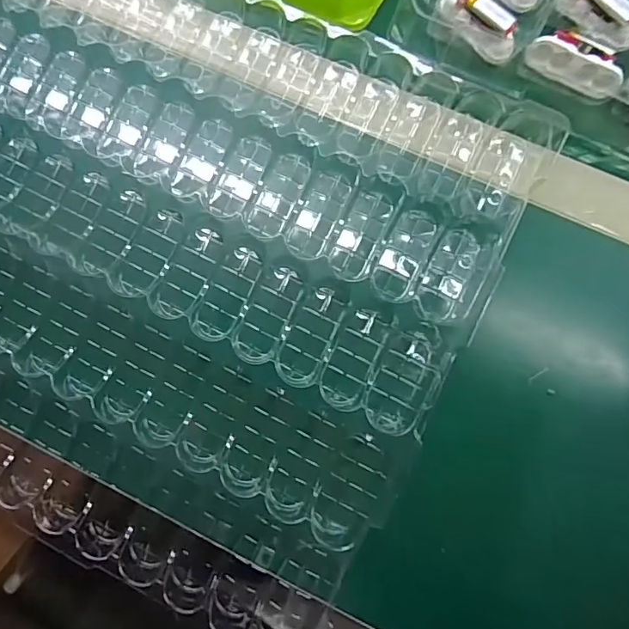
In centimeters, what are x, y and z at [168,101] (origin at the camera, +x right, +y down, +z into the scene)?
(-10.9, -15.8, 33.4)

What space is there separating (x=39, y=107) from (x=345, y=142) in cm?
22.6

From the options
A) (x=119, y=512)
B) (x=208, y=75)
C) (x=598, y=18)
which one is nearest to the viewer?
(x=119, y=512)

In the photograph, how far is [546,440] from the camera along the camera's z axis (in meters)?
0.37

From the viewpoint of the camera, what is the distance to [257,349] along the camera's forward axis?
1.076 feet

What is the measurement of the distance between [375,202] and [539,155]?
0.363 ft

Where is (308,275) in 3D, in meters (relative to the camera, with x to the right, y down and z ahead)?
(-0.008, -0.028, 0.337)

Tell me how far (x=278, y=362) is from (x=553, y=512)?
8.52 inches

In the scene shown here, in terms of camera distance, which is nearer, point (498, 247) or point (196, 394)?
point (196, 394)

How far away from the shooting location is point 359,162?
0.35m

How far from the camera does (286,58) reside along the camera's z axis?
34.3cm

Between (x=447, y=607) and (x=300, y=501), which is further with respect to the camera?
(x=447, y=607)

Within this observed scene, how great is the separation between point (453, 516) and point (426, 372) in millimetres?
115

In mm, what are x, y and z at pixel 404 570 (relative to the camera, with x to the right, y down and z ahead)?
(58, 181, 366)

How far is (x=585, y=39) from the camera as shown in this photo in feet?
1.21

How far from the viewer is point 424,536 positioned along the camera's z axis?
37.4 cm

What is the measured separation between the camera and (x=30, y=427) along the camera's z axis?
30.0cm

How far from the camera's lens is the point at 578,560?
367 mm

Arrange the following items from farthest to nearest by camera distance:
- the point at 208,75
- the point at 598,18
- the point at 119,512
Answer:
the point at 598,18
the point at 208,75
the point at 119,512

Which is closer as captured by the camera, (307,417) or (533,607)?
(307,417)

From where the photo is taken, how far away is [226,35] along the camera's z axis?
1.111 ft

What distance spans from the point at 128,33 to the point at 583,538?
0.48 meters

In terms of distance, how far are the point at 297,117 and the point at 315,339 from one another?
15.9 cm
